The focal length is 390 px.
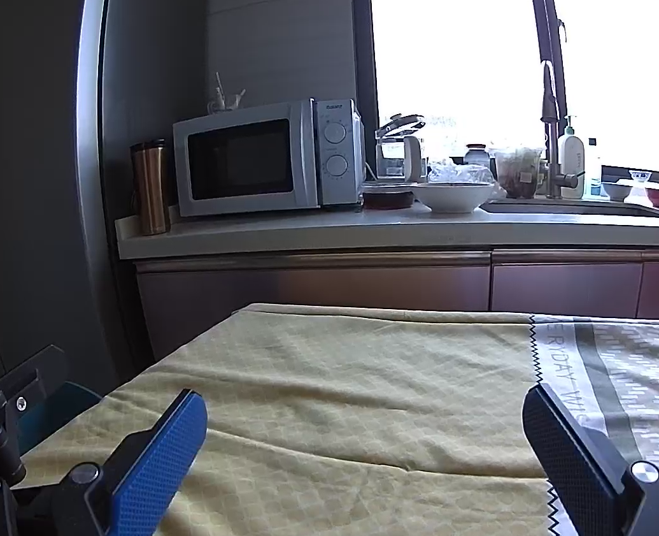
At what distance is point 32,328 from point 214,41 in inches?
40.82

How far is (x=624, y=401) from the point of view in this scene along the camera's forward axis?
0.794 ft

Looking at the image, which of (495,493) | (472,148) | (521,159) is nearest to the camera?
(495,493)

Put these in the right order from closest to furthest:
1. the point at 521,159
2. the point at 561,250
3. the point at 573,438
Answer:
the point at 573,438 < the point at 561,250 < the point at 521,159

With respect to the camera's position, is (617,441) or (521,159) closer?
(617,441)

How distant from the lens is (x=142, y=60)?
31.42 inches

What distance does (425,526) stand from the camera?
0.177m

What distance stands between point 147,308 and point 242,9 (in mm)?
1010

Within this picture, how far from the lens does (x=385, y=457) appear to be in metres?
0.236

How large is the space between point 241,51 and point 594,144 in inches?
46.96

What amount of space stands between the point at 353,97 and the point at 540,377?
1.048m

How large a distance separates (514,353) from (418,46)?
1.180 m

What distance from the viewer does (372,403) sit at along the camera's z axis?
0.980ft

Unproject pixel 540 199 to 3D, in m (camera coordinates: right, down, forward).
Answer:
(0.605, -0.204, 1.003)

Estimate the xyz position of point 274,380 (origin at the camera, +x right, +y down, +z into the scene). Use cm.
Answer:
(-5.0, 9.9, 33.5)

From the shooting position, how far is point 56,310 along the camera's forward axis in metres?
0.721

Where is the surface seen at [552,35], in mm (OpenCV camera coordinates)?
(773, -849, 1053)

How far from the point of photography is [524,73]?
112.1 centimetres

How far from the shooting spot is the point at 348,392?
1.030 ft

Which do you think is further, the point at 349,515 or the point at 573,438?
the point at 349,515

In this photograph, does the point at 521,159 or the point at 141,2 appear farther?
the point at 521,159

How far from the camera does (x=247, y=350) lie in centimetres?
40.6

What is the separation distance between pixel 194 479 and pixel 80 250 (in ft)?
2.068
